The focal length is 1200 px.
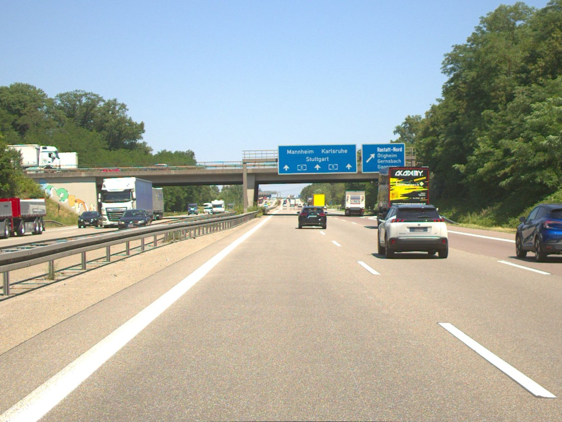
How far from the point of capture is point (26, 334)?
47.1ft

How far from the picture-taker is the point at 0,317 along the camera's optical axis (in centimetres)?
1675

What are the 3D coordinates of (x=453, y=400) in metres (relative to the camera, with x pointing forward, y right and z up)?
(9.62, 1.38, -1.50)

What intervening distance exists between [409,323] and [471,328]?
0.89m

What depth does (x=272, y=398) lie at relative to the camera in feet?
31.6

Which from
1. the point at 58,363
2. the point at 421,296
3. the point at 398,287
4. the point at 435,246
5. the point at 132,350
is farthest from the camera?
the point at 435,246

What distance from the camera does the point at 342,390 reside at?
10032 millimetres

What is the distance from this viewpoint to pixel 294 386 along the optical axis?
1043cm

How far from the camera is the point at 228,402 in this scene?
9470 mm

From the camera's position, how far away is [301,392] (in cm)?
996

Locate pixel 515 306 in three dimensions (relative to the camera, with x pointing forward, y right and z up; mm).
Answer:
(18823, 3681, -1483)

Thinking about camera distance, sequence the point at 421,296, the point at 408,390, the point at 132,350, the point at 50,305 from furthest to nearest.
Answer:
the point at 421,296 → the point at 50,305 → the point at 132,350 → the point at 408,390

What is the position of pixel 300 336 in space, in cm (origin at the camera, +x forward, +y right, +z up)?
(1426, 23, -147)

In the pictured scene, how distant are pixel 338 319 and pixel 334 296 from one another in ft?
13.0

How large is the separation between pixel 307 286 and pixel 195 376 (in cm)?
1201

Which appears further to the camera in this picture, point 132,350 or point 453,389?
point 132,350

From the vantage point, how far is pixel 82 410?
358 inches

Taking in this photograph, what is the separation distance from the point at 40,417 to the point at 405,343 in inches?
220

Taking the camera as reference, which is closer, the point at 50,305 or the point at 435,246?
the point at 50,305

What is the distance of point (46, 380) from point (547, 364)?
4837mm

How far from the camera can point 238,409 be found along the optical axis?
9063 millimetres

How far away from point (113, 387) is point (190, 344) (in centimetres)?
308
